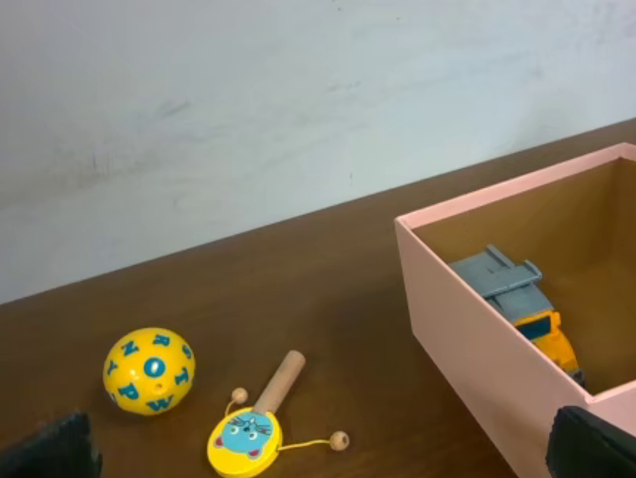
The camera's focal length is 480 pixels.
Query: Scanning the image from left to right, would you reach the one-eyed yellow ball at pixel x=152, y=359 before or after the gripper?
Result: before
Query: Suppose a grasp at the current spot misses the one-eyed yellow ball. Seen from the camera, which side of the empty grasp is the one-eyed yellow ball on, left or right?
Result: left
